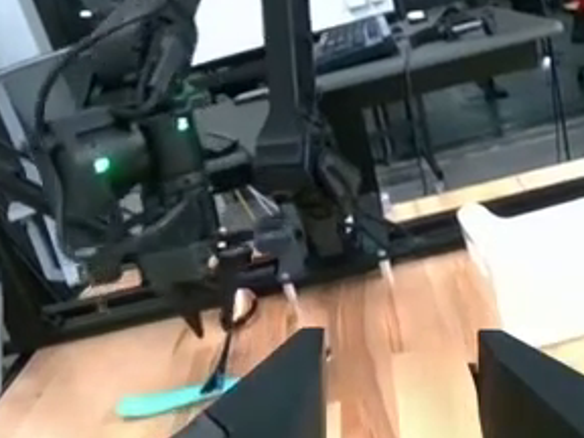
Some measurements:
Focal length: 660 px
How far does the camera sit from the point at (92, 116)?
Roughly 19.8 inches
Depth check: which is nearer the camera, the point at (355, 382) or the point at (384, 246)?
The point at (355, 382)
Where along the depth axis is the point at (3, 250), counting from the camera?
Roughly 29.3 inches
What's the as-the-crow-flies distance from the point at (355, 382) to the point at (307, 155)?
Roughly 9.4 inches
Find out if the point at (309, 382) is farther than 2 inches from the camera
Yes
closer one? the point at (307, 155) / the point at (222, 49)
The point at (307, 155)
How long would a straight line from the point at (92, 116) to the point at (222, 49) be?
Roughly 114.7 inches
distance the point at (309, 382) and the point at (3, 250)
Roughly 28.9 inches
